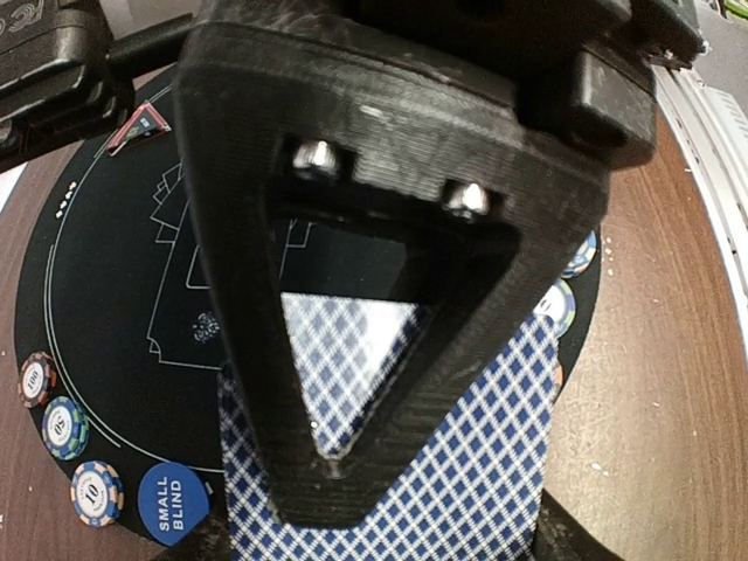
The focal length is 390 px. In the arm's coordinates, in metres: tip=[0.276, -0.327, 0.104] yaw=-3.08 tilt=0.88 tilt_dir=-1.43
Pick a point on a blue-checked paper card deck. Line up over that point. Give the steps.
Blue-checked paper card deck: pixel (468, 469)
Going straight down, the gripper lands at: (388, 496)
Gap right in the picture: about 0.017 m
Gap up in the picture: about 0.007 m
Picture right, in the arm's axes = (cos(yaw), sin(yaw)) = (cos(-3.08), sin(-3.08)) = (-0.998, -0.062)
Picture up, in the arm's axes = (-sin(yaw), cos(yaw)) = (0.062, -0.998)
Move = gap right * picture right + gap up * picture up = 0.017 * (-0.998, -0.062) + 0.007 * (0.062, -0.998) = (-0.017, -0.008) m
New position = tip + move = (0.276, -0.327) + (-0.017, -0.008) = (0.259, -0.335) m
Length of the move = sqrt((-0.017)^2 + (-0.008)^2) = 0.019 m
Lined up before moving (within 0.02 m)? 0.019 < 0.02, so yes
